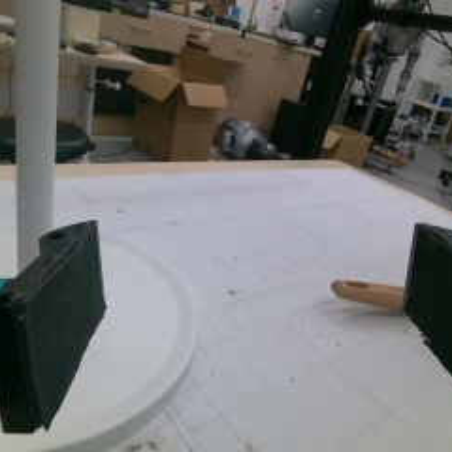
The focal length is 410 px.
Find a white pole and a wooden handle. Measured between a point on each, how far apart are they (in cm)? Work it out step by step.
White pole: at (31, 29), depth ≈ 17.8 cm
Wooden handle: at (383, 296), depth ≈ 33.0 cm
Offset across the image ≈ 26.0 cm
Depth offset = 33.0 − 17.8 = 15.2 cm
Total distance = √(offset across the image² + depth offset²) = √(26.0² + 15.2²) = 30.1 cm
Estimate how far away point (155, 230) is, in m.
0.397
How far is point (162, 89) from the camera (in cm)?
227.6
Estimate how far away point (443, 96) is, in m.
4.657
